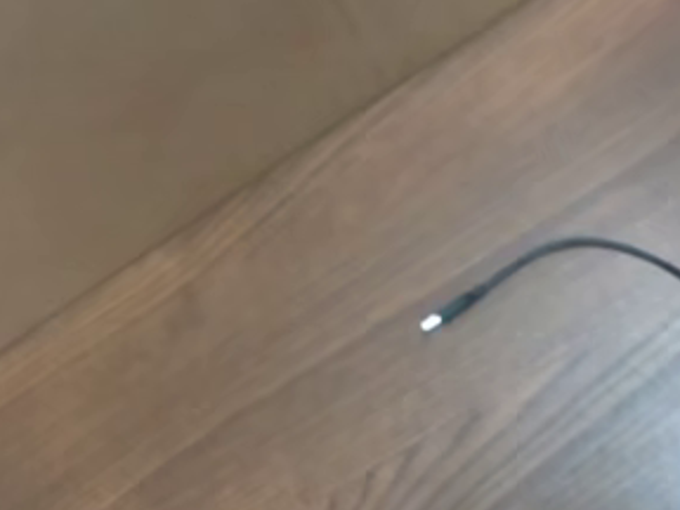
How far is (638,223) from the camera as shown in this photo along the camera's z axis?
507 mm

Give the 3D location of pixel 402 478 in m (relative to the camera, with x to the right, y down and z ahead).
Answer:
(0.042, 0.151, 0.508)

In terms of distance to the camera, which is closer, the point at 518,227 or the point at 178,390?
the point at 518,227

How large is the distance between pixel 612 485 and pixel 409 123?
303 mm

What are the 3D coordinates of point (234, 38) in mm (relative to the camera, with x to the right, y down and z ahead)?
(-68, -141, 516)

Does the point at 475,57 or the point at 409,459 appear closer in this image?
the point at 409,459

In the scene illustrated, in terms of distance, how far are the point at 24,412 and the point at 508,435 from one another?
1.334ft

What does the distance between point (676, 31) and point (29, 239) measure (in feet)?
1.621

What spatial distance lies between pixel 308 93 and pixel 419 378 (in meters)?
0.228

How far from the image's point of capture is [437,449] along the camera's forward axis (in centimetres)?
50.5

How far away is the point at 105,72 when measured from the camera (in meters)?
0.495

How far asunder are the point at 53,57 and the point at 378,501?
34.7cm

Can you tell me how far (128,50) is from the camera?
0.489m

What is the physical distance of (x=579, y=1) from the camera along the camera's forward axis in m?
0.581

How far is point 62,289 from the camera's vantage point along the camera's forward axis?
2.122 feet

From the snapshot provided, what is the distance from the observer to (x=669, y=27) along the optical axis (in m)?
0.547

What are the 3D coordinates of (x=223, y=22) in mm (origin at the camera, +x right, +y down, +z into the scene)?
(-74, -147, 502)

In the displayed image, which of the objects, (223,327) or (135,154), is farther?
(223,327)

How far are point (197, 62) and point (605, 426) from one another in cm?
35.4

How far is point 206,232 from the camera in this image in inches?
25.09

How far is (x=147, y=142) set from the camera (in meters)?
0.558

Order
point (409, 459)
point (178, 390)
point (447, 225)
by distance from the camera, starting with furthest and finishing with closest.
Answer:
point (178, 390) > point (447, 225) > point (409, 459)

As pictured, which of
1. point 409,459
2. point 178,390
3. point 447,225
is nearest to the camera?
point 409,459
